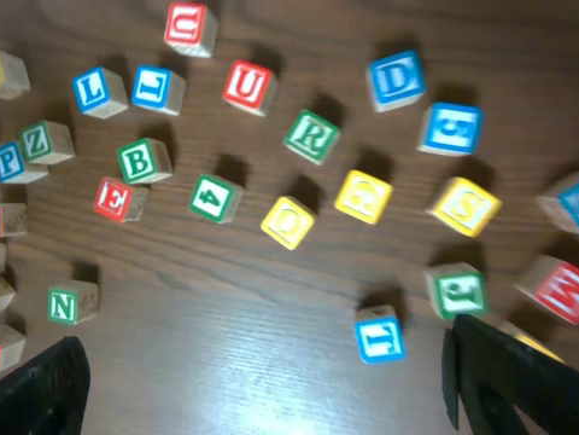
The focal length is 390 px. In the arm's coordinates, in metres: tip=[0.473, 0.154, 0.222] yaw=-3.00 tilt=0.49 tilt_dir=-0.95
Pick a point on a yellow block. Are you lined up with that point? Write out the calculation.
Yellow block: pixel (287, 224)
Spot straight below the gripper: (323, 259)
Error right in the image ≈ -0.024 m
Error up in the image ≈ 0.029 m
Image right, in the arm's axes = (cos(yaw), sin(yaw)) = (cos(-3.00), sin(-3.00)) = (-0.990, -0.141)
Image up, in the arm's axes = (-sin(yaw), cos(yaw)) = (0.141, -0.990)
Move = error right * image right + error up * image up = -0.024 * (-0.990, -0.141) + 0.029 * (0.141, -0.990) = (0.028, -0.025) m
New position = tip + move = (0.473, 0.154) + (0.028, -0.025) = (0.501, 0.129) m
Distance to move = sqrt(0.028^2 + (-0.025)^2) = 0.038 m
Lined up (within 0.02 m)? 0.038 >= 0.02, so no
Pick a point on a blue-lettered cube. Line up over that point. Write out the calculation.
Blue-lettered cube: pixel (395, 73)
Spot straight below the gripper: (323, 259)
Error right in the image ≈ 0.050 m
Error up in the image ≈ 0.131 m
Image right, in the arm's axes = (cos(yaw), sin(yaw)) = (cos(-3.00), sin(-3.00)) = (-0.990, -0.141)
Image up, in the arm's axes = (-sin(yaw), cos(yaw)) = (0.141, -0.990)
Move = error right * image right + error up * image up = 0.050 * (-0.990, -0.141) + 0.131 * (0.141, -0.990) = (-0.031, -0.137) m
New position = tip + move = (0.473, 0.154) + (-0.031, -0.137) = (0.442, 0.017) m
Distance to move = sqrt((-0.031)^2 + (-0.137)^2) = 0.140 m
Lined up already (within 0.02 m)? 0.140 >= 0.02, so no
